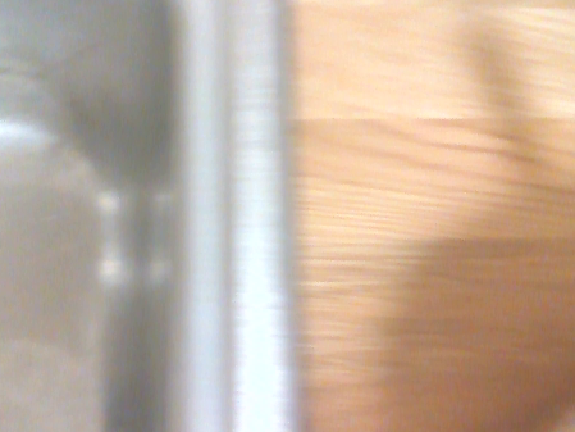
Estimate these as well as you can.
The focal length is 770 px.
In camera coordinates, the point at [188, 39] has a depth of 29.8cm.
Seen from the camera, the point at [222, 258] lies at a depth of 27.6cm.
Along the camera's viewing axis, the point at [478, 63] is 31.4cm out.
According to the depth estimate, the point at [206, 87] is 29.2cm from the camera.
